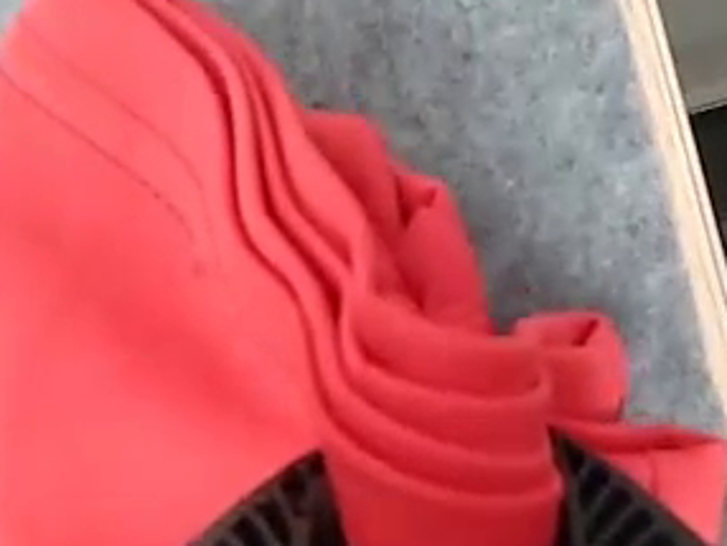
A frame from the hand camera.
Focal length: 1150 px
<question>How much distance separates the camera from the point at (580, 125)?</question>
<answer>16.8 cm or so.</answer>
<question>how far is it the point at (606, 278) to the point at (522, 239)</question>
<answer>They're about 1.4 cm apart.</answer>
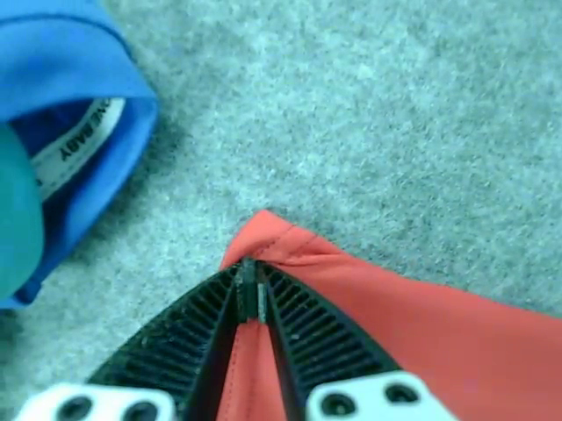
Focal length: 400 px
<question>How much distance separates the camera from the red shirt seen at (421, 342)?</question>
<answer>13.3 cm or so.</answer>
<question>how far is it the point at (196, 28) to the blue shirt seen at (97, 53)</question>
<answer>They're about 3.8 cm apart.</answer>
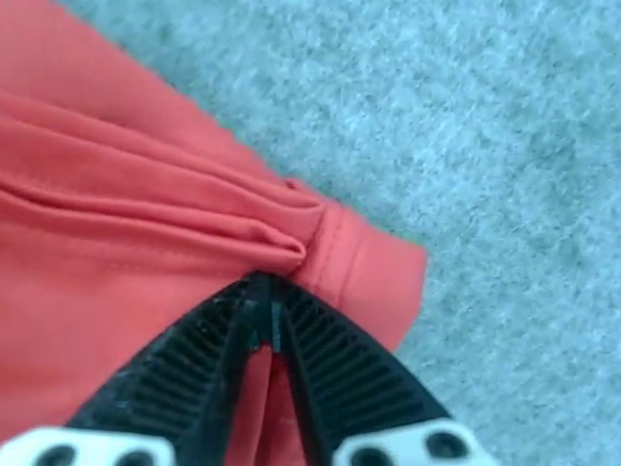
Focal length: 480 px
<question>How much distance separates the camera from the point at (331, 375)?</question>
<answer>9.5 cm or so.</answer>
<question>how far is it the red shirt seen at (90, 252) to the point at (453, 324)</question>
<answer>They're about 10.4 cm apart.</answer>
